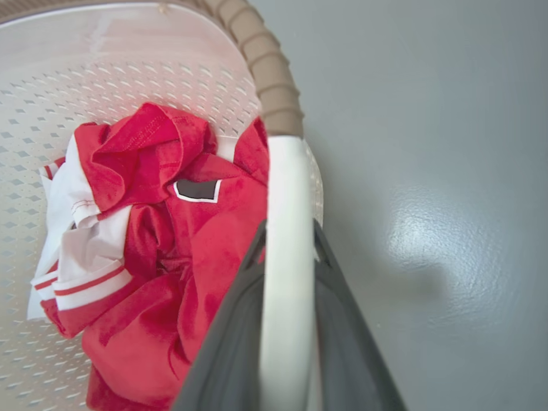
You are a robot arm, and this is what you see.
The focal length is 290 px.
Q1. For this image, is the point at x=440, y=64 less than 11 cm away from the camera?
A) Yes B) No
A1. B) No

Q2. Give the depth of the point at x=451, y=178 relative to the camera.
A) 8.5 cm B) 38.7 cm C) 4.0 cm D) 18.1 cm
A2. D) 18.1 cm

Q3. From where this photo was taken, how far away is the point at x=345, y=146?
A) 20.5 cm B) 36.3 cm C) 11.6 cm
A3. A) 20.5 cm

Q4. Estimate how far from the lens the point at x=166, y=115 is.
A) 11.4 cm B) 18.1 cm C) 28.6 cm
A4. B) 18.1 cm

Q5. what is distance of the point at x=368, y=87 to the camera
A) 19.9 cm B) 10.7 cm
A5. A) 19.9 cm

